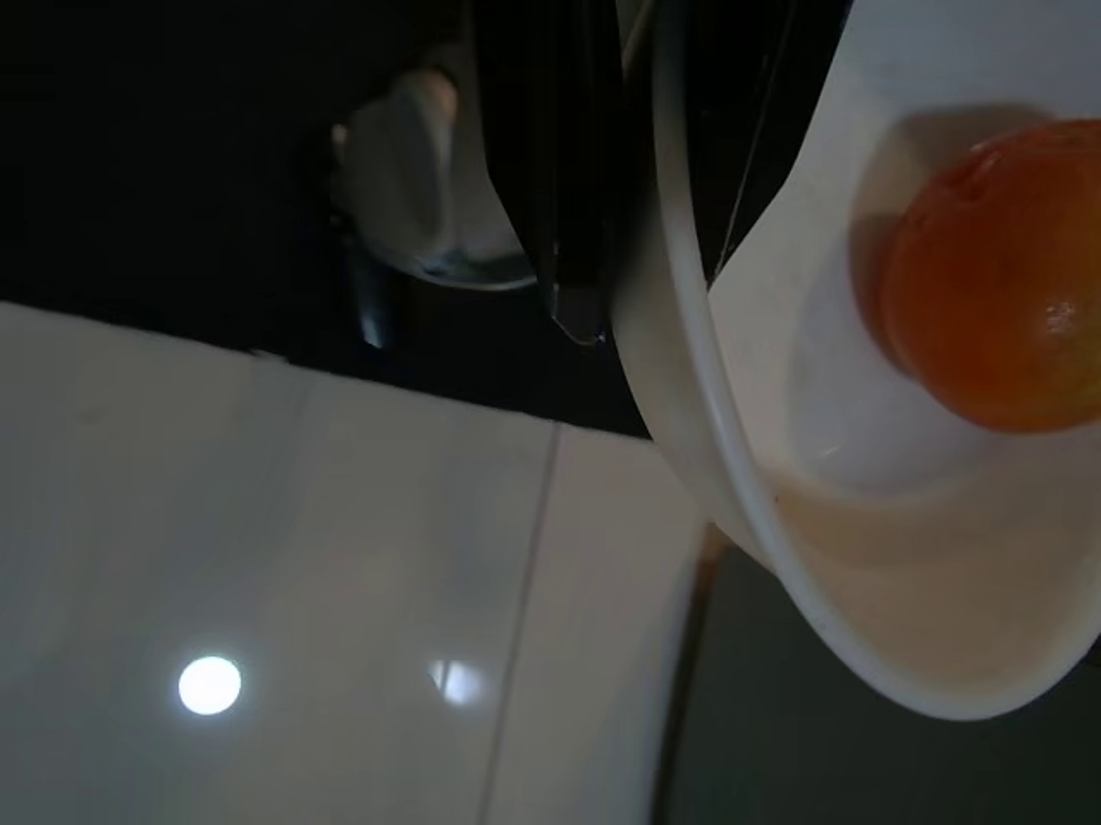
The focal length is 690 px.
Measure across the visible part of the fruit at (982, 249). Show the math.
Physical span ≈ 5.4 cm
Edges: (982, 143), (982, 425)
Span in the image = 425 - 143 = 282 px
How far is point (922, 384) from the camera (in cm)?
14.0
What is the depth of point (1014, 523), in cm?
13.3
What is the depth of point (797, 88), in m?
0.068
